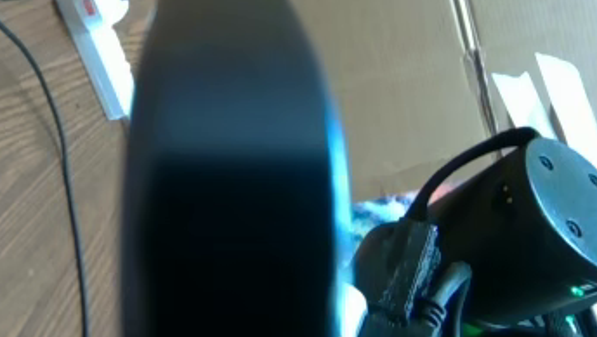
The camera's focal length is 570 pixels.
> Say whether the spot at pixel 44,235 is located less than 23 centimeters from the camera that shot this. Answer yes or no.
no
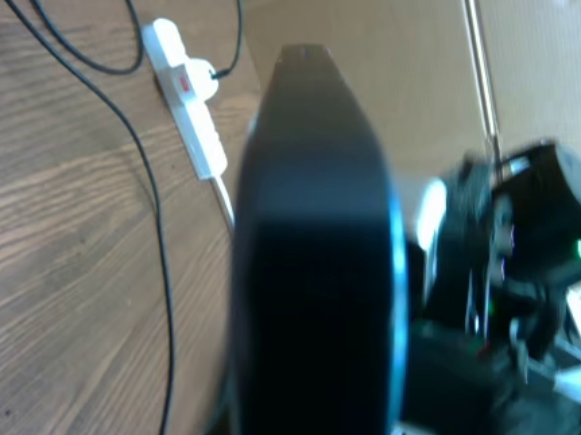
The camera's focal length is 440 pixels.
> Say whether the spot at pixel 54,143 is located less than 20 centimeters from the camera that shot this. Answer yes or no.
no
